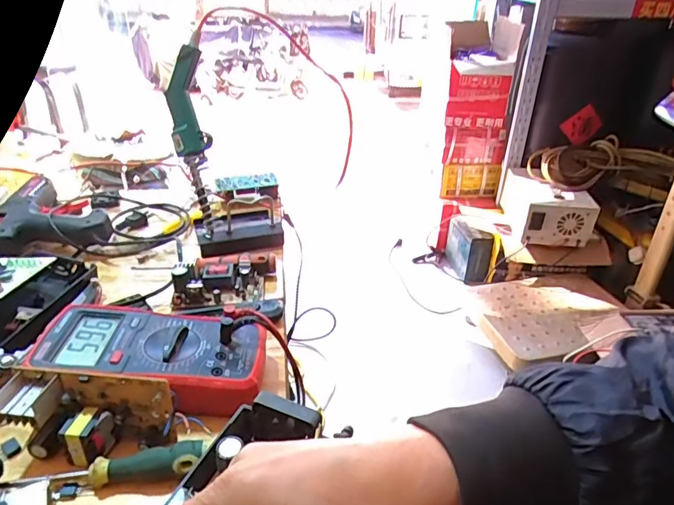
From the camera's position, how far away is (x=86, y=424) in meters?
0.343

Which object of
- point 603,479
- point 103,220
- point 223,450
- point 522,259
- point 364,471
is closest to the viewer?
point 364,471

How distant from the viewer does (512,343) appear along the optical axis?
3.821 feet

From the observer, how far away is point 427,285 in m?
1.493

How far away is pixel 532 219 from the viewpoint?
1.340 meters

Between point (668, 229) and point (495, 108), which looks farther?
point (495, 108)

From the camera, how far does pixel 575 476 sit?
24.0cm

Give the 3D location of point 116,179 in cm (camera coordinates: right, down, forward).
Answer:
(-59.3, -19.7, 128.6)

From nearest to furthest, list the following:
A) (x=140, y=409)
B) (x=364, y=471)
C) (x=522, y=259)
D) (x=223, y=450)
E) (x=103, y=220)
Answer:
(x=364, y=471) < (x=223, y=450) < (x=140, y=409) < (x=103, y=220) < (x=522, y=259)

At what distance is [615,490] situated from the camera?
236mm

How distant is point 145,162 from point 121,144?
7.4cm

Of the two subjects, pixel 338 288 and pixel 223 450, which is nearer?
pixel 223 450

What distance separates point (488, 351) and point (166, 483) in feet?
3.607

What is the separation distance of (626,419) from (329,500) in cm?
15.6

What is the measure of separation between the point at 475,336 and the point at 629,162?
0.668 meters

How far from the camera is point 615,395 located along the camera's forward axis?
0.826 feet

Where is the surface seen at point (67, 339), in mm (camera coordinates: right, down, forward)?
(-224, 72, 397)

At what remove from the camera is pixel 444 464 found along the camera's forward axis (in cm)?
22.4

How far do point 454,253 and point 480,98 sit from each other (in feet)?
1.649

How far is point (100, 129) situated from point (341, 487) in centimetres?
200.6

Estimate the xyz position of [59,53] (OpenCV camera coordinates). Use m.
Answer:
(-1.011, -0.725, 1.743)

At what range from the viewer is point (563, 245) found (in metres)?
1.395

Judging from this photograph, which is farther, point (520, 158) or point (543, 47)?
point (520, 158)
